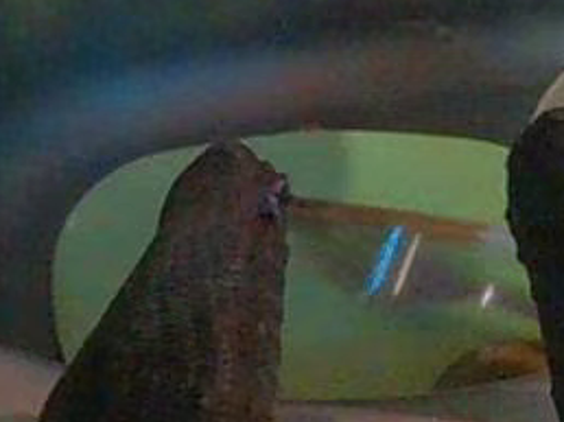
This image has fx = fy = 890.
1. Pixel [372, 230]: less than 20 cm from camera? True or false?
false
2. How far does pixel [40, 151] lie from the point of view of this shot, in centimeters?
41.3 cm
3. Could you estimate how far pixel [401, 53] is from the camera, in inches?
20.2 in
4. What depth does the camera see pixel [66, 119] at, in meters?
0.427 m
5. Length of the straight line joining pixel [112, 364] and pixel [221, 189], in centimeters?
2.7 cm
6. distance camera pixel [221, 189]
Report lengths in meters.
0.091 m
